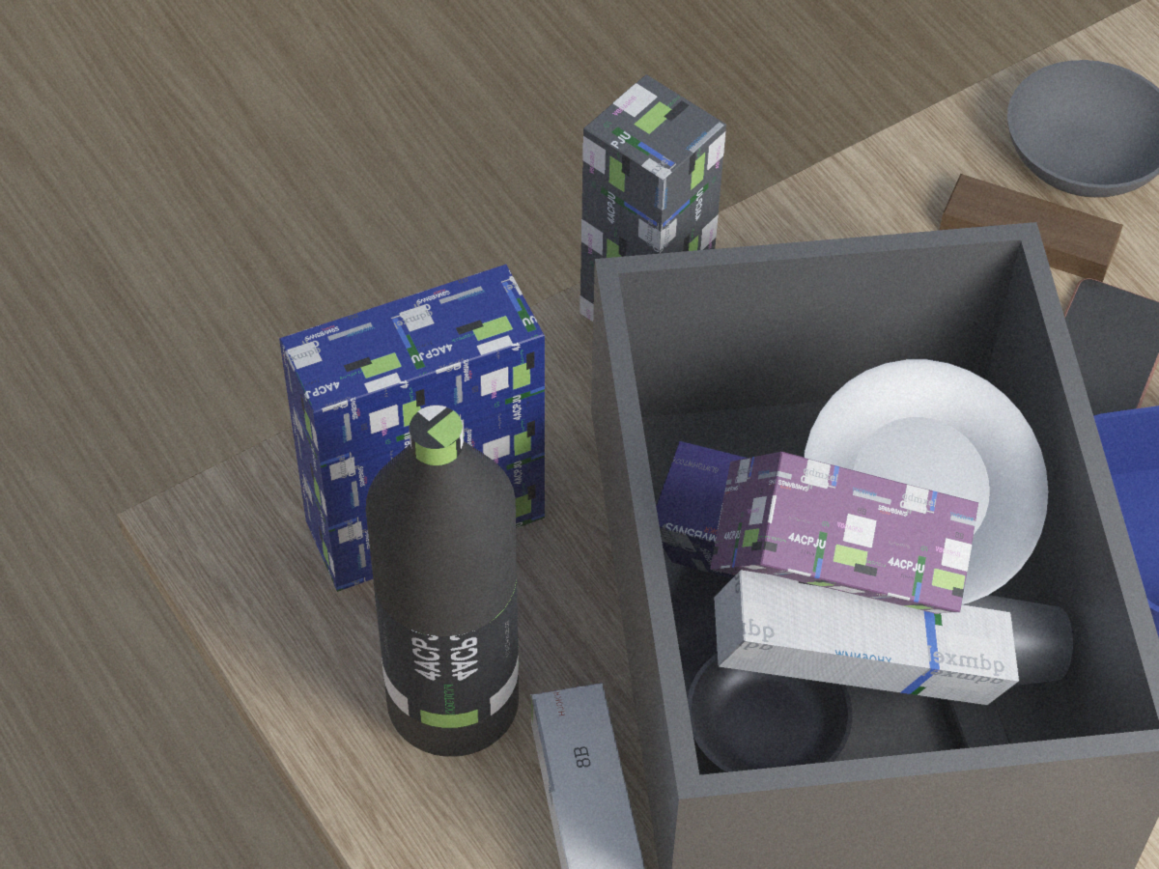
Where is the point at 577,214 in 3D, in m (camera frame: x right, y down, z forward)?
(-0.003, -0.271, 3.001)

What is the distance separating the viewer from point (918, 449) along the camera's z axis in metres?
1.571

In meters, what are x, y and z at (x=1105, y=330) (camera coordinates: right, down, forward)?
(0.387, -0.076, 1.791)

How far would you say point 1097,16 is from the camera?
10.528 ft

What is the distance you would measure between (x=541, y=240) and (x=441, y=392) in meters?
1.462

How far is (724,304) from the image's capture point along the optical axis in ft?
5.416

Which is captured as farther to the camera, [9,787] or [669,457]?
[9,787]

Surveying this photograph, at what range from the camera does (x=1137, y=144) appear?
1.897m

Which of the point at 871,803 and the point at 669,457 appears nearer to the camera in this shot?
the point at 871,803

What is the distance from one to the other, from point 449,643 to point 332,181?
163.4 centimetres

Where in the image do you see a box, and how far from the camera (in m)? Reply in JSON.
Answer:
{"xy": [845, 531], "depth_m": 1.439}

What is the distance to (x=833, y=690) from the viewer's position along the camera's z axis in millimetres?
1601

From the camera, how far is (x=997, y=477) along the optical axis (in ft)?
5.159

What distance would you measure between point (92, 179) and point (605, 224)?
147.5 centimetres

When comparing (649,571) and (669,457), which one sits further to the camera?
(669,457)

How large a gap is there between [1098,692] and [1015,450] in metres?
0.164

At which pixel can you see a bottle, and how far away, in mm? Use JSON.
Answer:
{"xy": [445, 589], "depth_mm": 1421}

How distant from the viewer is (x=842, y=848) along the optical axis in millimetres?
1468

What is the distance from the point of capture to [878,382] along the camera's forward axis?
156.7cm
